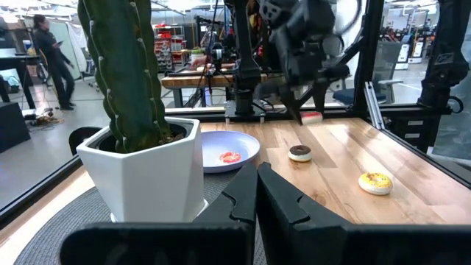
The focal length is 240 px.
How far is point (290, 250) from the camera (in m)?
0.060
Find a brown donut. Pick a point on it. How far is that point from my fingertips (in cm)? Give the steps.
Where the fingertips would meet: at (259, 176), depth ≈ 11.0 cm
Brown donut: at (299, 153), depth ≈ 49.3 cm
Ahead = object depth − fingertip depth = 49.3 − 11.0 = 38.3 cm
Right of the fingertips ≈ 11.9 cm
Down from the fingertips ≈ 1.9 cm
Straight-line distance = √(ahead² + right² + down²) = √(38.3² + 11.9² + 1.9²) = 40.2 cm
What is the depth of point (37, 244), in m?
0.299
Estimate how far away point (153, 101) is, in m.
0.268
